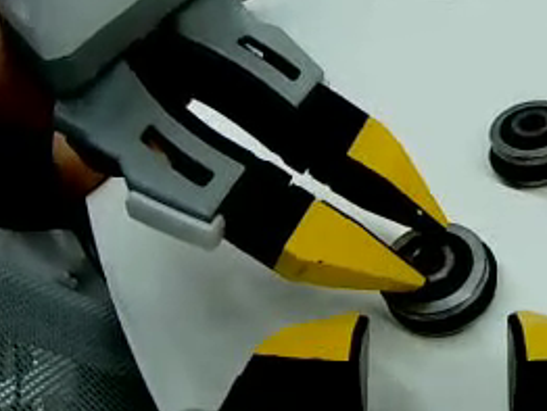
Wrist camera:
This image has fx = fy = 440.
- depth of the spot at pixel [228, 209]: 13 cm
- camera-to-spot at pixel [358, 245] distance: 13 cm
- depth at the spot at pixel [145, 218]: 13 cm
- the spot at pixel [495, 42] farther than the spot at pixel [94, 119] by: 13 cm
